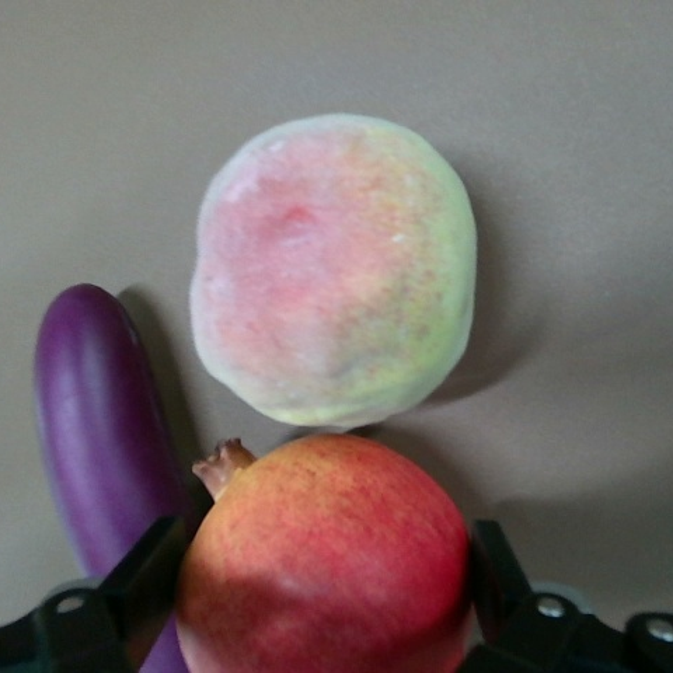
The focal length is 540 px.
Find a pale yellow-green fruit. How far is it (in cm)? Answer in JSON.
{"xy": [331, 288], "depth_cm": 11.8}
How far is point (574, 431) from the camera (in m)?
0.161
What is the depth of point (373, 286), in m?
0.116
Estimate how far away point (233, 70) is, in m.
0.189
